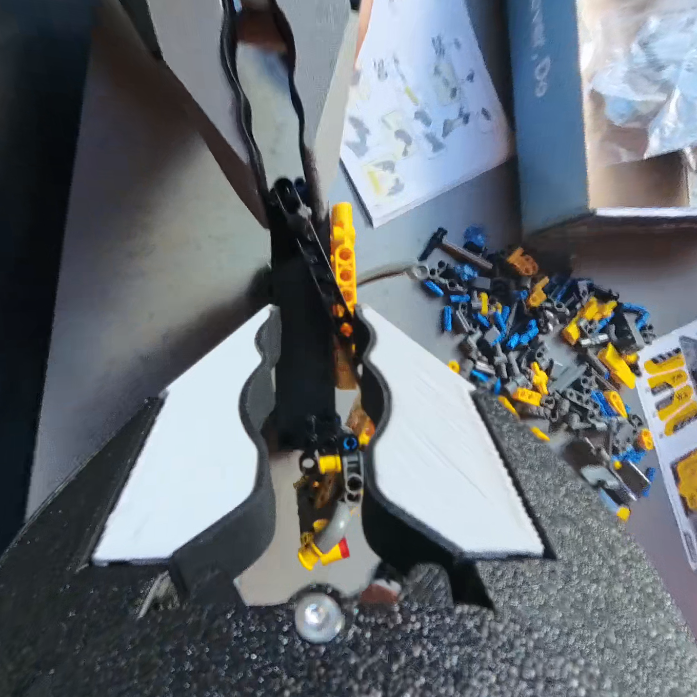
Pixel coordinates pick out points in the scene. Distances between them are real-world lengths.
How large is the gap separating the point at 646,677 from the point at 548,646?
0.013 meters

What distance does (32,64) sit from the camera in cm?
28.2

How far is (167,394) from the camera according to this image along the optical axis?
92 millimetres

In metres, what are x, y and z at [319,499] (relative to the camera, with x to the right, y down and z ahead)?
(-0.012, 0.058, 0.158)

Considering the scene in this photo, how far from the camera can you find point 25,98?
0.922 feet

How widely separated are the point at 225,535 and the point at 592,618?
0.053 metres

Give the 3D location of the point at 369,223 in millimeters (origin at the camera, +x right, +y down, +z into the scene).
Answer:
(12, -82, 273)

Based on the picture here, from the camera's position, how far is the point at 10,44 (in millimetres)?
278

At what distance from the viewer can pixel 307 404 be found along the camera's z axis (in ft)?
0.503

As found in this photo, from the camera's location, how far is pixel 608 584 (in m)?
0.062

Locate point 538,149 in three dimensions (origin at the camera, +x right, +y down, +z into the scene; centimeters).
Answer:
(12.0, -12.8, 27.7)

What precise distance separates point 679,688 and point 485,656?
2.4 centimetres

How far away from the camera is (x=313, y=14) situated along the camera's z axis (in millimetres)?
133

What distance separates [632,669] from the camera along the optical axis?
5.3cm

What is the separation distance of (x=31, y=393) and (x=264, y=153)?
258mm

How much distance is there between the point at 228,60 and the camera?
0.139 meters
